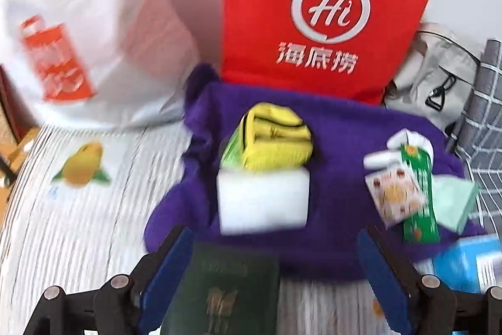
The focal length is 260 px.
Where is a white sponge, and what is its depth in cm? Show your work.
Position in the image: (263, 201)
Opposite edges: (217, 202), (308, 200)
Apparent size = √((308 - 217)² + (202 - 200)²) = 91 px
Actual size ≈ 8.1 cm
Distance = focal length · actual size / apparent size = 260 · 8.1 / 91 = 23.1 cm
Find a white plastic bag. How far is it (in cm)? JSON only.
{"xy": [81, 6], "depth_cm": 13.2}
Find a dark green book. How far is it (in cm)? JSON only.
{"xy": [225, 323], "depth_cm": 14.3}
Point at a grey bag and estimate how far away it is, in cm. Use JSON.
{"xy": [435, 74], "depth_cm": 31.8}
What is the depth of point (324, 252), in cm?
21.8
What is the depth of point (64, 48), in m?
0.152
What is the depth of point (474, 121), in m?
0.282
